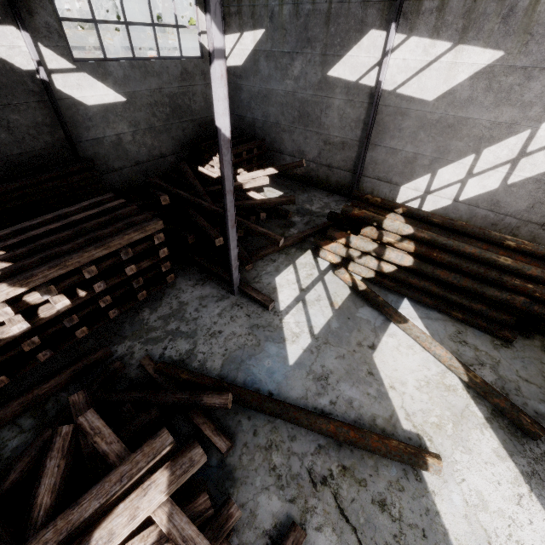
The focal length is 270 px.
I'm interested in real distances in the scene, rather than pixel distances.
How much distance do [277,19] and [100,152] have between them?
8753 mm

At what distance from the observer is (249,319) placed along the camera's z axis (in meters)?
7.12

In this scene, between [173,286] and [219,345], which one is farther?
[173,286]

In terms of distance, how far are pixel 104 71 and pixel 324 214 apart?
9.63 meters

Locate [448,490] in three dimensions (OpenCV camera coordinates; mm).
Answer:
(2917, 3609, 4520)

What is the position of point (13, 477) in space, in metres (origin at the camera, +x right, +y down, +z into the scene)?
(-3.58, 2.82, 3.76)

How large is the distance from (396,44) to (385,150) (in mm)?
3245

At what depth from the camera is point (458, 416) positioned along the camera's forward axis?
542 cm

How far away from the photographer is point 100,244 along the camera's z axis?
6.01 meters

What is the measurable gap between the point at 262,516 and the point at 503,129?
11758 millimetres

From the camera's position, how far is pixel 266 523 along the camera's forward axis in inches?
163

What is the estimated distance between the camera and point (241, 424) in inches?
204

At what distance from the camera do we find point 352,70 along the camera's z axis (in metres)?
10.1

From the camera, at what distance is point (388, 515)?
4.25 meters

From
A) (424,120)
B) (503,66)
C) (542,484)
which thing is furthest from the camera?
(424,120)

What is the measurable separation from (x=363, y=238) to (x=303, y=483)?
6153 millimetres

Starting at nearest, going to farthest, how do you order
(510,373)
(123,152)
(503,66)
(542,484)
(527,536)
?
(527,536)
(542,484)
(510,373)
(503,66)
(123,152)

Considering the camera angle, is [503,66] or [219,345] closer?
[219,345]

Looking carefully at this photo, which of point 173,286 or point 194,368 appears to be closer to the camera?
point 194,368

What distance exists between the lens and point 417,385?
5.89m

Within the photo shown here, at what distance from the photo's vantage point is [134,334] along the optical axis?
6676 millimetres

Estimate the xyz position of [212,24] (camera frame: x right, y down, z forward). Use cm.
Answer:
(-89, -369, 405)

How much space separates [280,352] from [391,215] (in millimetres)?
5071
